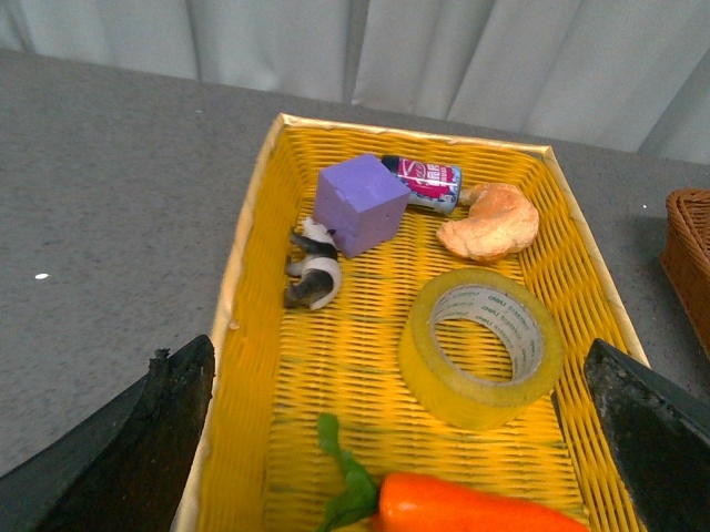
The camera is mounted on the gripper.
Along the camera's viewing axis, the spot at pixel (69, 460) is 6.3 cm out.
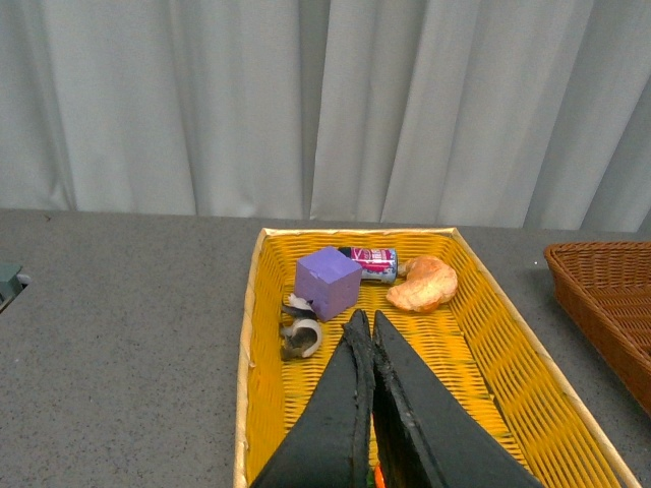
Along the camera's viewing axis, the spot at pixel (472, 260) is 52.0 cm out.
